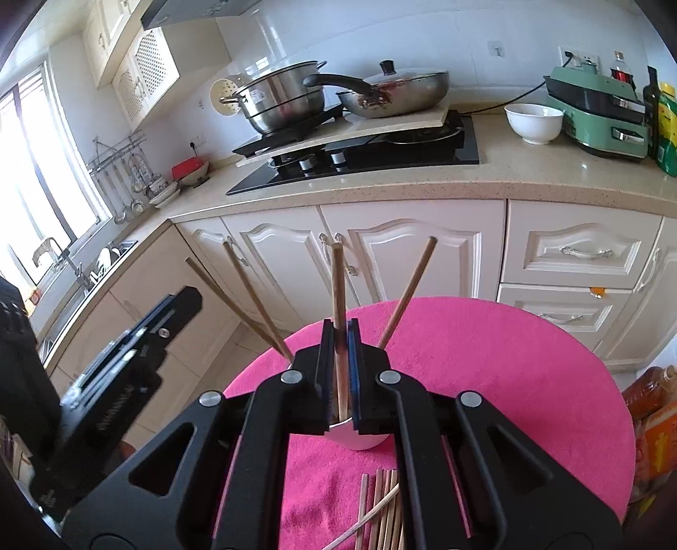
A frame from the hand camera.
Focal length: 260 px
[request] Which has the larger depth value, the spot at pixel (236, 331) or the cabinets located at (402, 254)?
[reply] spot at pixel (236, 331)
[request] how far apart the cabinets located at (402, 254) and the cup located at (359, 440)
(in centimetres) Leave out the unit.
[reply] 45.1
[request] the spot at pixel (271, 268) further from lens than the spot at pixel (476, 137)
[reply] yes
